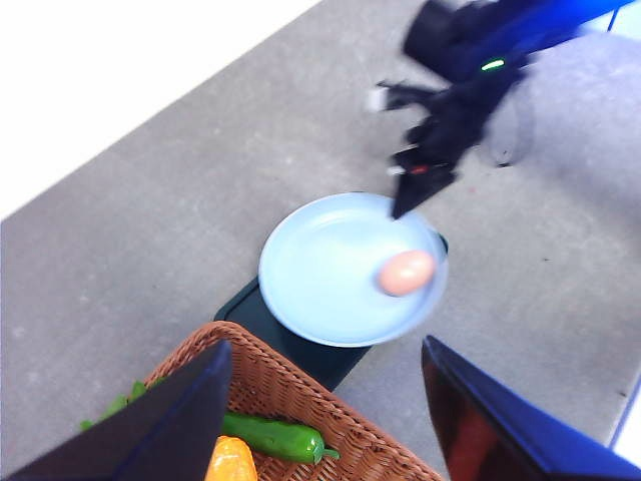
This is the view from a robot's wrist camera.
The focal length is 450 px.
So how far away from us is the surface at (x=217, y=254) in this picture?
about 23.7 in
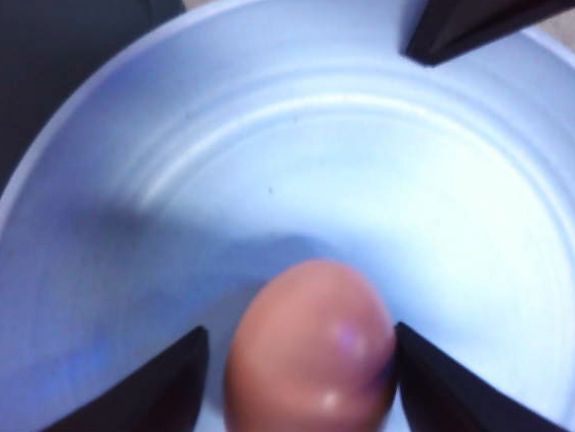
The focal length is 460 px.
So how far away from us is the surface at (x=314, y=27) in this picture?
about 5.9 in
